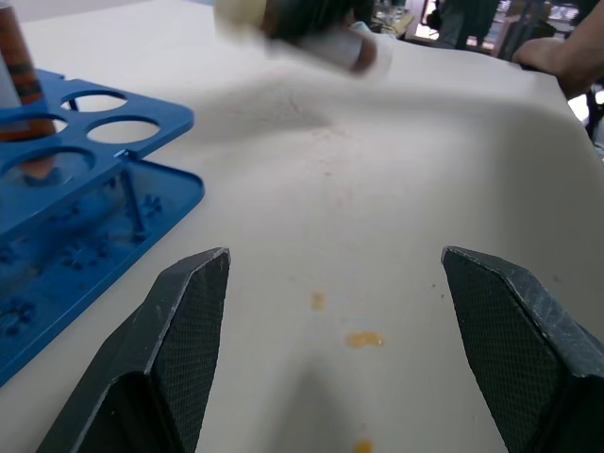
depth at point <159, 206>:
17.7cm
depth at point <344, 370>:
12.0cm
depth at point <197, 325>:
7.6cm
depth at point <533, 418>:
6.3cm
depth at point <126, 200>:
15.6cm
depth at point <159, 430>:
6.1cm
